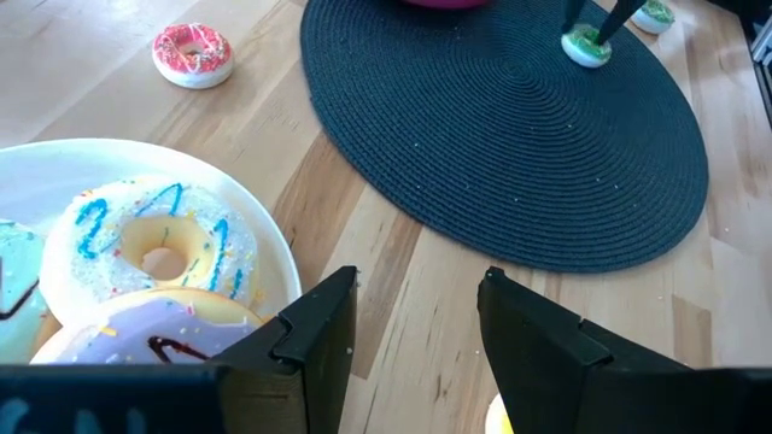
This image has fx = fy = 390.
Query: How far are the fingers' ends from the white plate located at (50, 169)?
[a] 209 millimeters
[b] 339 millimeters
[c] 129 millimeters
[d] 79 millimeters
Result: [a]
